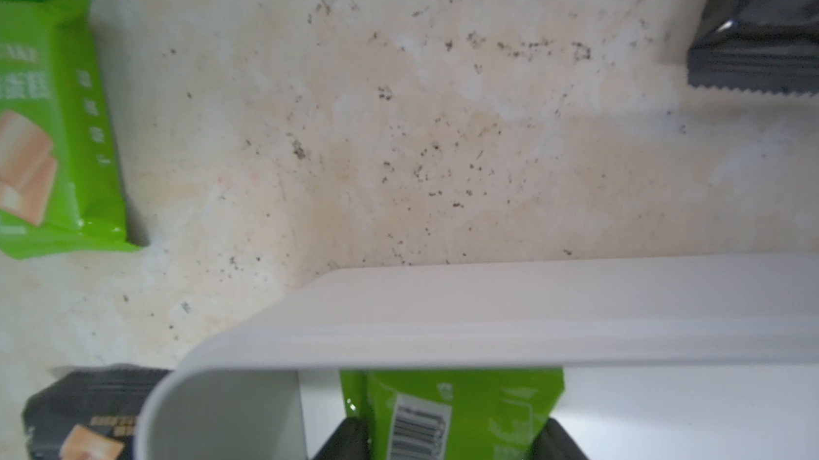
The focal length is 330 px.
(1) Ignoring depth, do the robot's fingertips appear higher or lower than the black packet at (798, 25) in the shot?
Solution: Lower.
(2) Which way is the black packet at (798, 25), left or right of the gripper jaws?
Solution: right
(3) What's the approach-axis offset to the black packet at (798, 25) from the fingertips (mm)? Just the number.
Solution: 39
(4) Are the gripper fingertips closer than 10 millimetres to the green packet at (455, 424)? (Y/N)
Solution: N.
